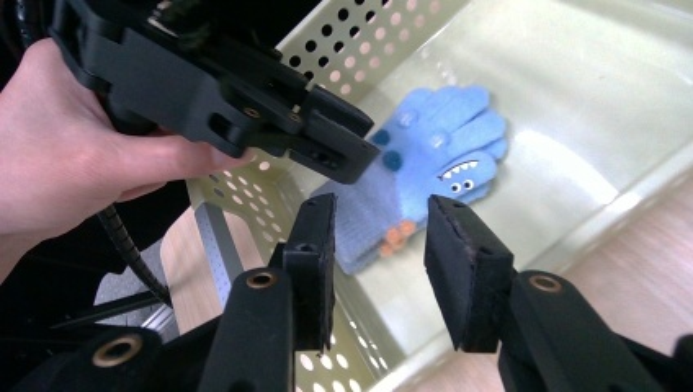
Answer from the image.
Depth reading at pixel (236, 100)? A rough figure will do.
133 mm.
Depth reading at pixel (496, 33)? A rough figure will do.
256 mm.
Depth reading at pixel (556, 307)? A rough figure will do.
62 mm.
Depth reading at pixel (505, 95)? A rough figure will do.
233 mm.
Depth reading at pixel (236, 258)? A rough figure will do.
199 mm.
